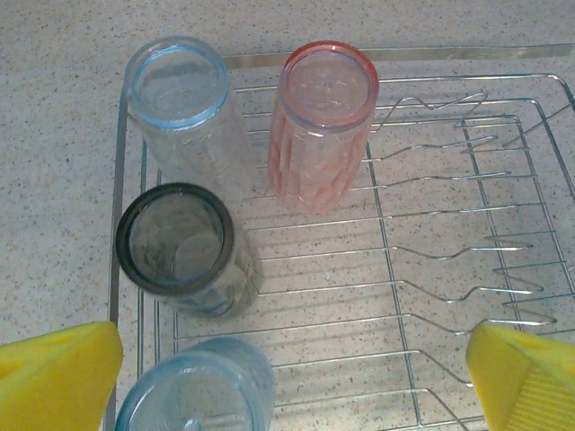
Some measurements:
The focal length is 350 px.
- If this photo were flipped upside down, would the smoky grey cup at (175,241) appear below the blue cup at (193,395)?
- Yes
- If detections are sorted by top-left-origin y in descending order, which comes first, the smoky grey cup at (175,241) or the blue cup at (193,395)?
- The blue cup
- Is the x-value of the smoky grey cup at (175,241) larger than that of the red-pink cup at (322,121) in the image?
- No
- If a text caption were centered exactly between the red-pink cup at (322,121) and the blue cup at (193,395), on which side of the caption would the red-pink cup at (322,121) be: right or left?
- Right
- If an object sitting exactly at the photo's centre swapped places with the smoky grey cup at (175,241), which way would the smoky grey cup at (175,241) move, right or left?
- Right
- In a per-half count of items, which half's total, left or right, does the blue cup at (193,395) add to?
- Left
